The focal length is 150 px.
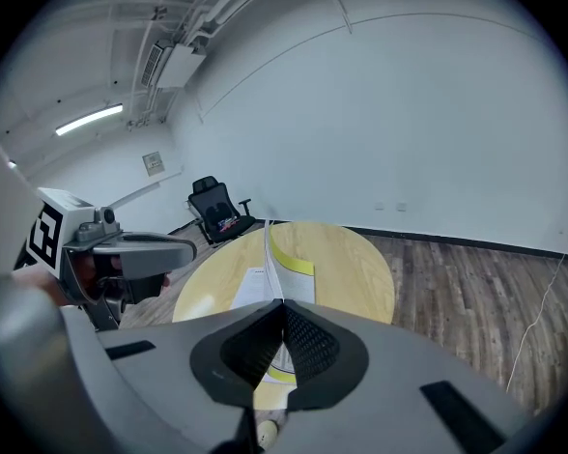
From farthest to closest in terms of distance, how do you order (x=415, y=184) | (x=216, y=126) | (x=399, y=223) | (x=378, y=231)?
(x=216, y=126) → (x=378, y=231) → (x=399, y=223) → (x=415, y=184)

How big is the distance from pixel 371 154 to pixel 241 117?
1730 millimetres

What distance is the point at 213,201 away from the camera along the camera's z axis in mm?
1827

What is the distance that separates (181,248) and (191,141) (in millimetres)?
3639

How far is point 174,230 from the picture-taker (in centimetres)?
355.4

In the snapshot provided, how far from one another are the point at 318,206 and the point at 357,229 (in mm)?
553

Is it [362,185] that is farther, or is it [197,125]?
[197,125]

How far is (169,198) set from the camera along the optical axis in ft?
10.97

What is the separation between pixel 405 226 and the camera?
1271 mm

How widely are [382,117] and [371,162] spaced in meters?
0.42

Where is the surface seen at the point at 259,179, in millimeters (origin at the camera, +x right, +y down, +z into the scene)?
(-366, -715, 2107)

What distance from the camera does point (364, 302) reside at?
243mm

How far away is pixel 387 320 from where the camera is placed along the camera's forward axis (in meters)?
0.20

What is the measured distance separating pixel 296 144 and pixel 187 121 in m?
2.65

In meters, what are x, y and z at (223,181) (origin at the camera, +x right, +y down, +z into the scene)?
(-1.159, -0.888, 2.631)

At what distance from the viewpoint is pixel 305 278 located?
32.7 centimetres

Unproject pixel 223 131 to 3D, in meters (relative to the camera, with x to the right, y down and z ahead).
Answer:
(-0.961, -1.530, 2.013)

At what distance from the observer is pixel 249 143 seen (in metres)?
1.87

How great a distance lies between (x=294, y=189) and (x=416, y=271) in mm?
1594

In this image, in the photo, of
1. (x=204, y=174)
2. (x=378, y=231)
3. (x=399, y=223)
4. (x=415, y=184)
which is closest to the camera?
(x=415, y=184)

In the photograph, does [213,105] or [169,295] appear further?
[213,105]

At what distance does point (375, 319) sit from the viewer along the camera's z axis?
20.9cm

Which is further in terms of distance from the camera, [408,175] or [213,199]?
[213,199]
